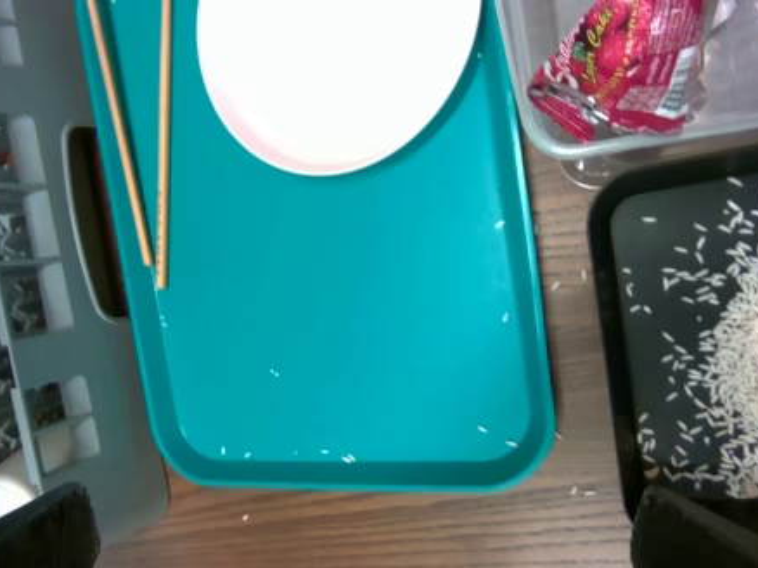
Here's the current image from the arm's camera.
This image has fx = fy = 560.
Q1. Is the red-and-white wrapper left or right of the gripper, and by how much?
A: right 3.8 inches B: left 3.8 inches
A1. A

Q2. Determine the lateral and vertical displacement of the end effector required to align it with the plate at pixel 329,75 in the gripper's frame.
A: left 0.9 inches and down 2.3 inches B: right 0.9 inches and down 2.3 inches C: right 0.9 inches and up 2.3 inches D: left 0.9 inches and up 2.3 inches
A2. D

Q3. The teal tray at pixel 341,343 within 5.2 inches of the fingers' ends?
A: Yes B: No
A3. B

Q4. Please find the distance between the chopstick at pixel 142,224 and the gripper's fingertips.
A: 15.0 inches B: 27.0 inches
A4. A

Q5. Question for the scene: gripper goes 30 inches ahead in its facing direction — is the plate at pixel 329,75 still beyond it?
A: Yes B: No
A5. B

